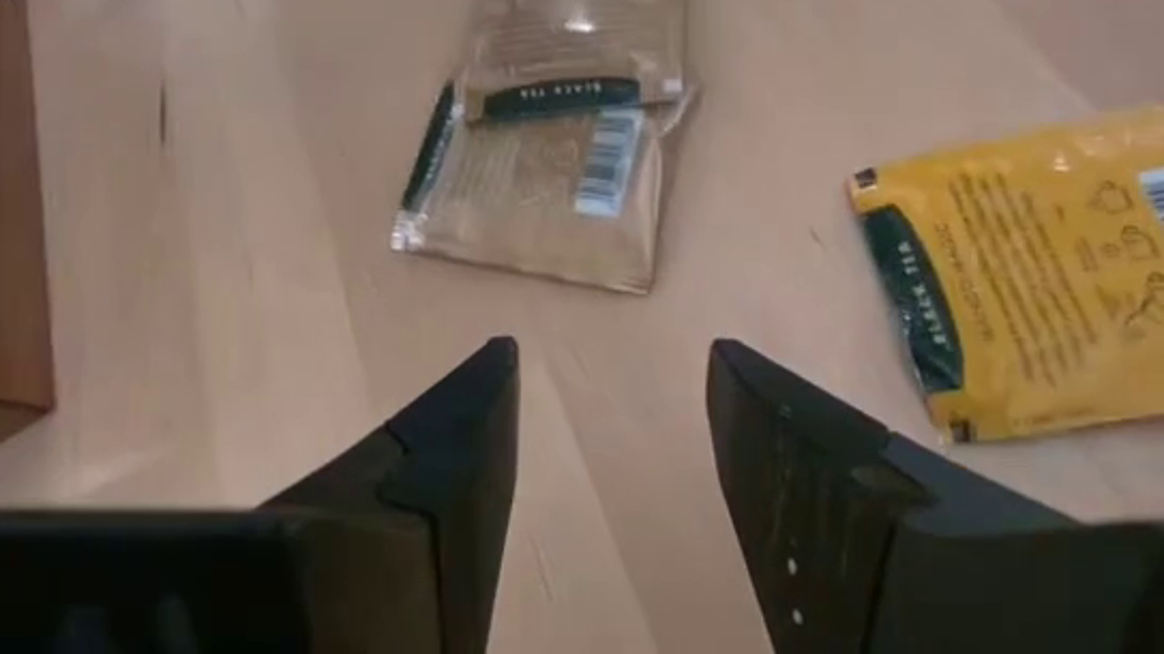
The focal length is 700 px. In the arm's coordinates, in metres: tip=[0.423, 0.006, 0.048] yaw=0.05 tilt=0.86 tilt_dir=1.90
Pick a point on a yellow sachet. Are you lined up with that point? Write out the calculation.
Yellow sachet: at (1066, 269)
Spot straight below the gripper: (673, 453)
Error right in the picture: about 0.085 m
Error up in the picture: about 0.032 m
Picture right, in the arm's axes = (cos(yaw), sin(yaw)) = (cos(0.05), sin(0.05)) = (0.999, 0.050)
Picture up, in the arm's axes = (-sin(yaw), cos(yaw)) = (-0.050, 0.999)
Move = error right * picture right + error up * picture up = 0.085 * (0.999, 0.050) + 0.032 * (-0.050, 0.999) = (0.083, 0.036) m
Goal = tip + move = (0.423, 0.006) + (0.083, 0.036) = (0.506, 0.042) m
Distance to move = sqrt(0.083^2 + 0.036^2) = 0.090 m
Lined up (within 0.02 m)? 0.090 >= 0.02, so no
